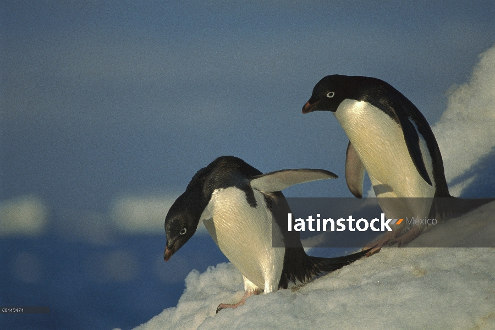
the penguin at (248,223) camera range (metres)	2.019
